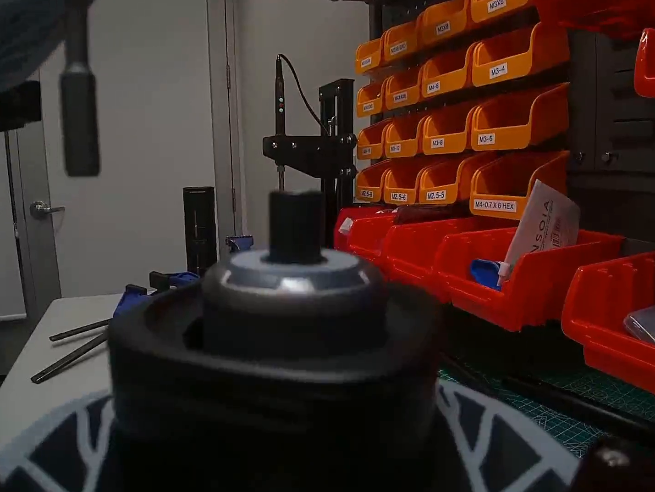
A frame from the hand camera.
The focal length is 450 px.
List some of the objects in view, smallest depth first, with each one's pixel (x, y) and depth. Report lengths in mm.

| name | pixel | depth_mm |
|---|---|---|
| red plastic bin | [534, 293] | 370 |
| orange plastic bin | [519, 53] | 443 |
| orange plastic bin | [522, 120] | 517 |
| orange plastic bin | [502, 187] | 538 |
| red plastic bin | [410, 251] | 540 |
| orange plastic bin | [445, 131] | 610 |
| red plastic bin | [367, 235] | 624 |
| black cylinder | [200, 206] | 792 |

